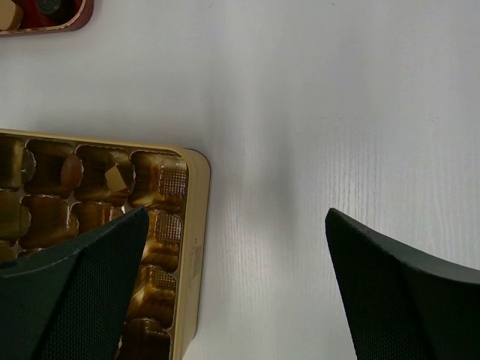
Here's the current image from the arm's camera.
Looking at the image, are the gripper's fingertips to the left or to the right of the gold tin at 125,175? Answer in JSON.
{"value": "right"}
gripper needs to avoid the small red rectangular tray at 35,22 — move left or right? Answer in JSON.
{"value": "right"}
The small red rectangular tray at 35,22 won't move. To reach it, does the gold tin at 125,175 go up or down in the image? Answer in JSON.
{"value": "up"}
